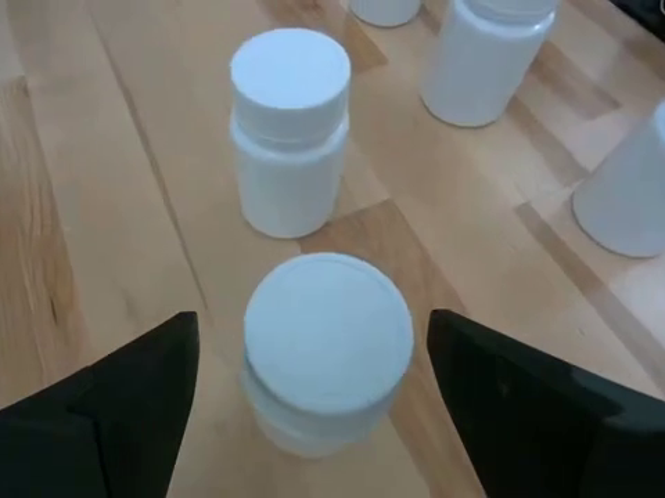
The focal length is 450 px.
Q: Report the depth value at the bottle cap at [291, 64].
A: around 13.1 cm
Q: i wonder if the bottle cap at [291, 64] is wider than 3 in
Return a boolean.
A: false
